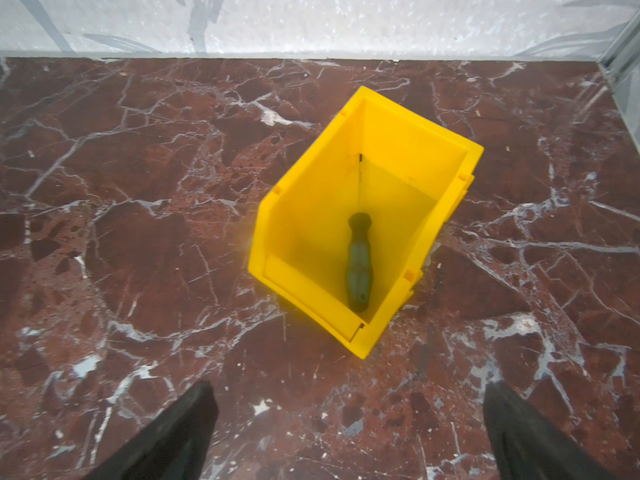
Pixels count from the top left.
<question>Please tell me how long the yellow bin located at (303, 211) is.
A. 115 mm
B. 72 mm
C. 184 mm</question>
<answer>C.</answer>
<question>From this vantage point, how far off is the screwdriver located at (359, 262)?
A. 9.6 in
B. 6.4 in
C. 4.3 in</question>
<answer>A.</answer>
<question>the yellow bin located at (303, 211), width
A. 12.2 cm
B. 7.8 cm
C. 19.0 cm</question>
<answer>A.</answer>
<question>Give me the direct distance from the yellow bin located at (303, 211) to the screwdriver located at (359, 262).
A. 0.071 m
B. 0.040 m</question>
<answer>A.</answer>
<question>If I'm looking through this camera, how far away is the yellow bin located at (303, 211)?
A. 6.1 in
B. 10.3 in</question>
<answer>B.</answer>
